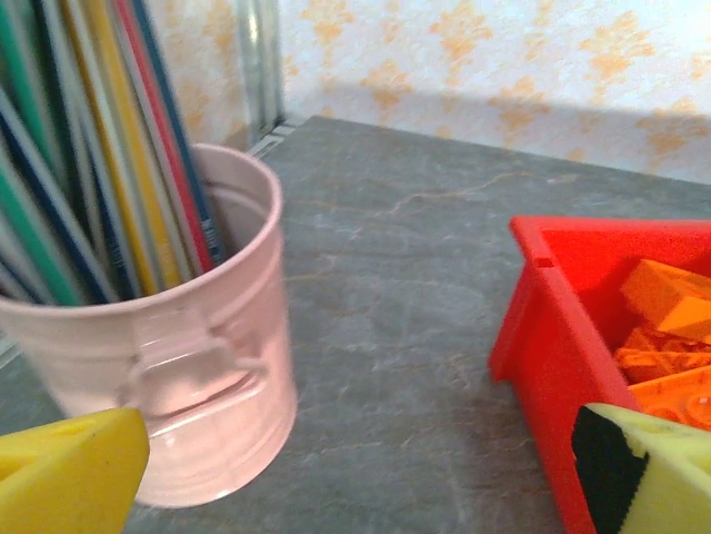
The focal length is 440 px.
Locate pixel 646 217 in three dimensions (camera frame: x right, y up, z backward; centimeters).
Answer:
(24.4, 4.2, -35.8)

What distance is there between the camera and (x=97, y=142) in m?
0.145

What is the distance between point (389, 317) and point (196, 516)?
0.141 metres

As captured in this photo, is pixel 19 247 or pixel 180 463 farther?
pixel 180 463

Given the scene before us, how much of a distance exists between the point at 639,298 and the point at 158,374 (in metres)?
0.207

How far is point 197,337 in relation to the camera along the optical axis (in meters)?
0.124

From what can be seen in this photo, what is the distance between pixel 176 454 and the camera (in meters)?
0.154

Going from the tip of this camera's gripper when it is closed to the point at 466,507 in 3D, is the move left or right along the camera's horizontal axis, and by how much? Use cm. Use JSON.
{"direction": "right", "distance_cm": 4.7}

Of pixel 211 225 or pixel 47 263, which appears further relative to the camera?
pixel 211 225

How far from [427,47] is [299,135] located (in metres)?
0.160

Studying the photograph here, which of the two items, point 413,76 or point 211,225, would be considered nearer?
point 211,225

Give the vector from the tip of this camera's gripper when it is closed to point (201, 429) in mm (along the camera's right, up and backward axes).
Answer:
(-53, -21, -57)

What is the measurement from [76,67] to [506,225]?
294 mm

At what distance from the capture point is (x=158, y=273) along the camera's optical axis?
0.161 meters

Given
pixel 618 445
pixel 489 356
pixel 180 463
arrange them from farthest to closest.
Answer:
pixel 489 356 → pixel 180 463 → pixel 618 445

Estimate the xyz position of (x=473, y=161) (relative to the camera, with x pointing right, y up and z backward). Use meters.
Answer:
(0.121, 0.103, -0.425)

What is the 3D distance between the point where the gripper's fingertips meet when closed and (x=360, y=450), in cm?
11.4

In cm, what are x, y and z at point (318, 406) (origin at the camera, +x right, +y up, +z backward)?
(-1.6, -6.8, -21.4)

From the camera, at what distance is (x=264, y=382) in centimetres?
15.7

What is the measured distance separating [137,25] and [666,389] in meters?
0.243

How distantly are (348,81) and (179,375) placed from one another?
1.463 ft

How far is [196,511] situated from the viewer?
0.575ft

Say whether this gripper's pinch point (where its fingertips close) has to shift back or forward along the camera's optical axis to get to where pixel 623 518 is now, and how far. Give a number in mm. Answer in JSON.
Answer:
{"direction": "back", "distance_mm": 17}

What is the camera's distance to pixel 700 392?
0.548 ft

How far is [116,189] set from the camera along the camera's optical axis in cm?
15.1

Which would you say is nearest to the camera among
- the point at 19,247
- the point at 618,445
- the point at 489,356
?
the point at 618,445

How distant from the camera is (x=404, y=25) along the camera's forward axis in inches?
17.46
